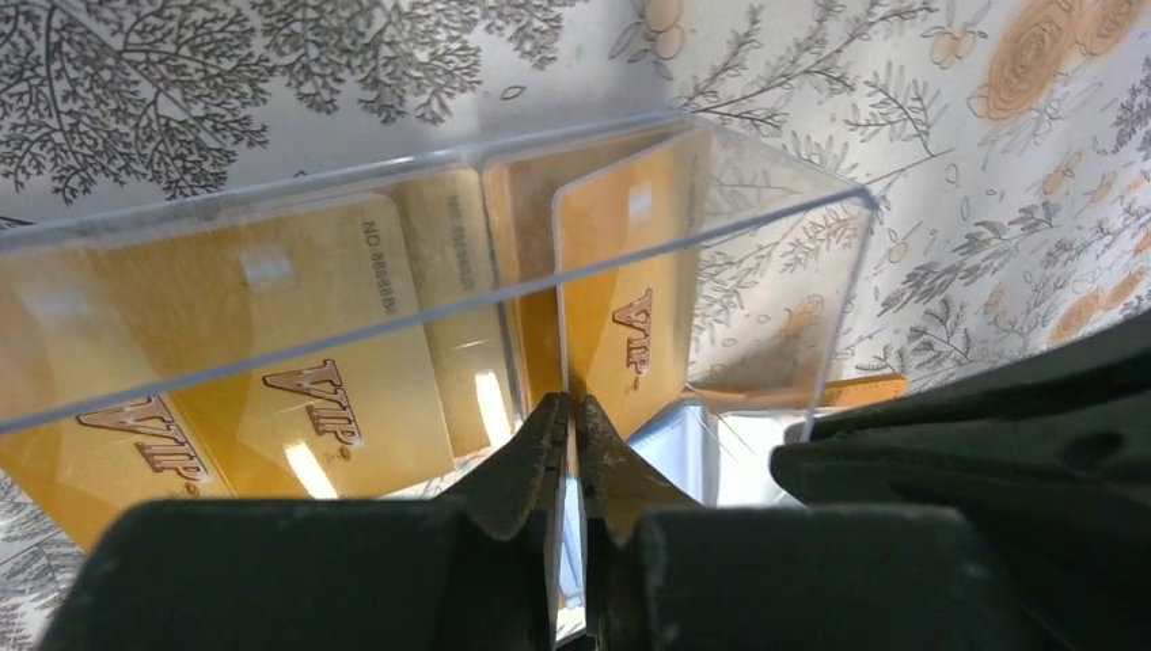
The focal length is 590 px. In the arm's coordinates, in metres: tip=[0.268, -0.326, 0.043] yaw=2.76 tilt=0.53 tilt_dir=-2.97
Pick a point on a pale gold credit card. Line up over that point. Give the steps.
Pale gold credit card: pixel (629, 209)
Spot straight below the gripper: (547, 373)
Offset right in the picture ≈ 0.024 m
Offset up in the picture ≈ 0.042 m
Picture right, in the arm's axes = (cos(yaw), sin(yaw)) = (cos(2.76), sin(2.76)) = (-0.928, 0.372)
Picture up, in the arm's axes = (-sin(yaw), cos(yaw)) = (-0.372, -0.928)
Move = offset right * picture right + offset up * picture up = 0.024 * (-0.928, 0.372) + 0.042 * (-0.372, -0.928) = (-0.038, -0.030) m
New position = tip + move = (0.268, -0.326) + (-0.038, -0.030) = (0.230, -0.356) m
Length of the move = sqrt((-0.038)^2 + (-0.030)^2) = 0.048 m
Lined up already (within 0.02 m)? 0.048 >= 0.02, so no
